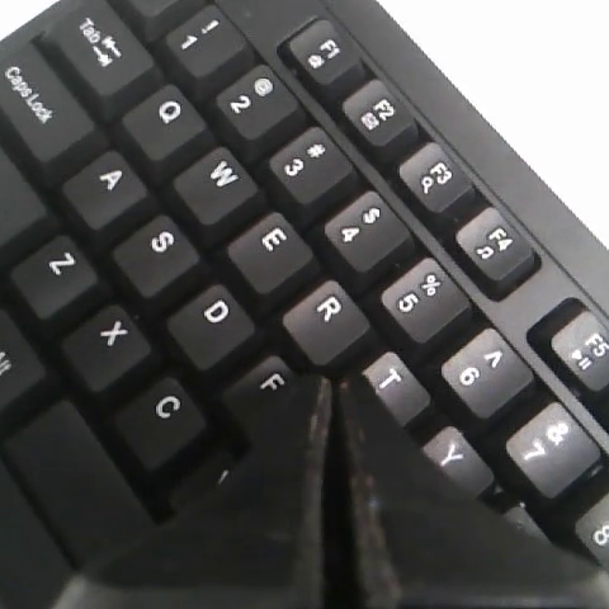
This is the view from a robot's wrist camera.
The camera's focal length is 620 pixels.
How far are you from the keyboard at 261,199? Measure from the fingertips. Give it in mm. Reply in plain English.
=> Measured from the fingertips, the keyboard at 261,199 is 56 millimeters away.
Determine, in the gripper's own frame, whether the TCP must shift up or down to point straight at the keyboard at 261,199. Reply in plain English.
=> In the gripper frame, pointing straight at the keyboard at 261,199 requires the gripper to move up.
